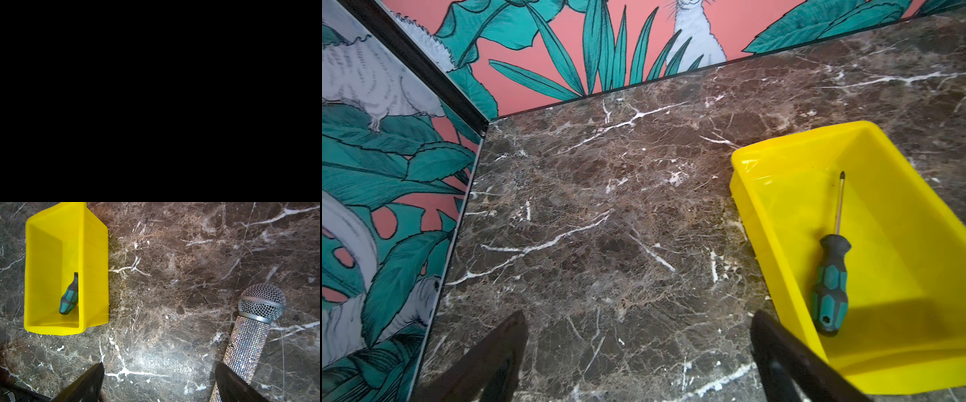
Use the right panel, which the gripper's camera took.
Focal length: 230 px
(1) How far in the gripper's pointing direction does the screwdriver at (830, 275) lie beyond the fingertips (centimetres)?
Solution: Close to 12.6 centimetres.
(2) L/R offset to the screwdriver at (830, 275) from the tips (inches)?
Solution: Something like 8.7 inches to the right.
